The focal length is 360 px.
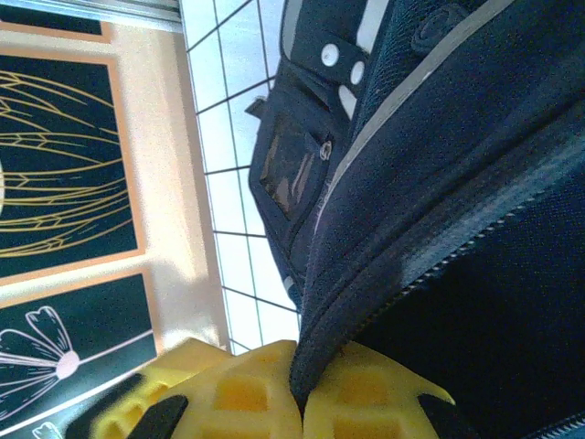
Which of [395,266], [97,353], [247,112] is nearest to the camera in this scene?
[395,266]

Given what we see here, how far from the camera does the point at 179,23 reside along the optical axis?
627 mm

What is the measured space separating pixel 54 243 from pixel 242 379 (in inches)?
23.22

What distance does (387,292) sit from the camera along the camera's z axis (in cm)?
6.2

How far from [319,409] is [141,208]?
0.625 m

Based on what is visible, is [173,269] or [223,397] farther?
[173,269]

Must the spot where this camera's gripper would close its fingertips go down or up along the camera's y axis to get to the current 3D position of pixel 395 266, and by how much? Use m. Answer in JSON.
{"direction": "up", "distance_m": 0.027}

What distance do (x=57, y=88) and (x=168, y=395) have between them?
0.623m

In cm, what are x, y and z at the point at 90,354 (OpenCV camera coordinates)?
(-32.7, 21.3, 58.1)

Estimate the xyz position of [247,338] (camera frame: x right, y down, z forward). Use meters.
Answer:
(-0.076, 0.194, 0.607)

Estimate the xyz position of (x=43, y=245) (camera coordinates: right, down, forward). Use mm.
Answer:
(-372, 33, 535)

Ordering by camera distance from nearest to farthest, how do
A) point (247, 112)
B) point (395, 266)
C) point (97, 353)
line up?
1. point (395, 266)
2. point (247, 112)
3. point (97, 353)

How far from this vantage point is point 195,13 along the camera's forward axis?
0.544 metres

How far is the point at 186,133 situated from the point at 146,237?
0.659 feet

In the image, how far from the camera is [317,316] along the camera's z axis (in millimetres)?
70

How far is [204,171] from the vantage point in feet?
2.029

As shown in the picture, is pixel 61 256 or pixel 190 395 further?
pixel 61 256

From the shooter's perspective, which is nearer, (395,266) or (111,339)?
(395,266)

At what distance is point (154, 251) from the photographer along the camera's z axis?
2.094ft

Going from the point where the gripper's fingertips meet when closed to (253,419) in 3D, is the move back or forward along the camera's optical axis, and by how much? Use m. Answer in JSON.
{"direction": "back", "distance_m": 0.034}

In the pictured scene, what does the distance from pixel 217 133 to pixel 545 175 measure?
549 millimetres

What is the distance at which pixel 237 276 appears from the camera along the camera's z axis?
596 mm

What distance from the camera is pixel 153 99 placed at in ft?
2.053

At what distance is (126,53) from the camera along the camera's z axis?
1.958 ft

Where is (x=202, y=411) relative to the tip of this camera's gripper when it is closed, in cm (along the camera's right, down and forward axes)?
(-1.7, -0.4, -3.4)

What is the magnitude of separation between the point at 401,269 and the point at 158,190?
63.5 cm

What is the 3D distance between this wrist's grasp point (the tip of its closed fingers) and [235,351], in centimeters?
59.9
